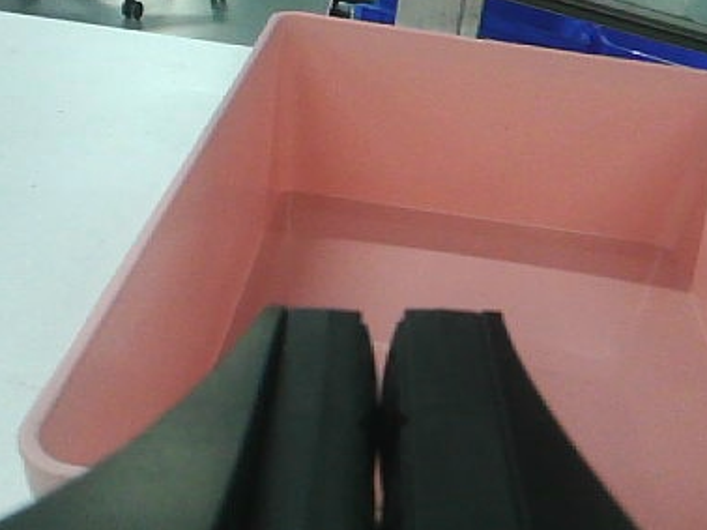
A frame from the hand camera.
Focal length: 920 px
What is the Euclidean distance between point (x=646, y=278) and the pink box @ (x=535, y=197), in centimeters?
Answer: 7.0
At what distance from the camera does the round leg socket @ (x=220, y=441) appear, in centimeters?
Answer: not visible
